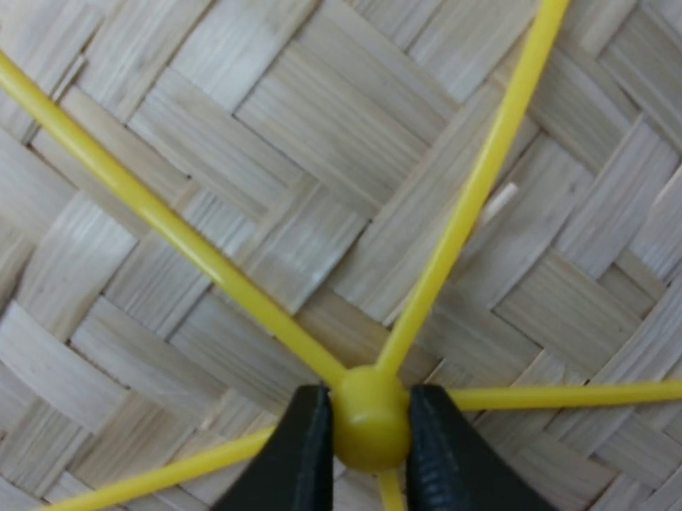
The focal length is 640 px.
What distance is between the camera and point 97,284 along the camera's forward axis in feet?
0.44

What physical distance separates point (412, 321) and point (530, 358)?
0.03m

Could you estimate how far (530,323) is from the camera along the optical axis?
0.14 metres

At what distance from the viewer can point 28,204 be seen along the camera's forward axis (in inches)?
5.19

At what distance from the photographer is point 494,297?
136 mm

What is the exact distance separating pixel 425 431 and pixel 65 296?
0.08 m

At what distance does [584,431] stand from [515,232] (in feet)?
0.17

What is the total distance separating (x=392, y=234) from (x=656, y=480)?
0.290 feet

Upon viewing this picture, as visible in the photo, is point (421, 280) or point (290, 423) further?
point (421, 280)

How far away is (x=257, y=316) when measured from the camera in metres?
0.13

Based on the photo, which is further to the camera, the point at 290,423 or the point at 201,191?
the point at 201,191

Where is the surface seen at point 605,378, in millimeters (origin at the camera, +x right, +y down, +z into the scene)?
(59, 27, 143)

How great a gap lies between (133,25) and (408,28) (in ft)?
0.17

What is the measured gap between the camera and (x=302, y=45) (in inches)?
4.87

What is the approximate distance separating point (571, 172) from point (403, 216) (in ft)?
0.12

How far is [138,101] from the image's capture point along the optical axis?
0.412ft

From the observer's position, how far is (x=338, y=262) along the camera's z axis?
13.2cm

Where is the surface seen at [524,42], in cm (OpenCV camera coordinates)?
(3.5, -4.1, 12.4)

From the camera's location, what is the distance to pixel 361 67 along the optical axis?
125 millimetres

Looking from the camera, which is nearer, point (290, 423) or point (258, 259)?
point (290, 423)

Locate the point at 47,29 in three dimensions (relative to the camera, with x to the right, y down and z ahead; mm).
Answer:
(-55, -42, 123)
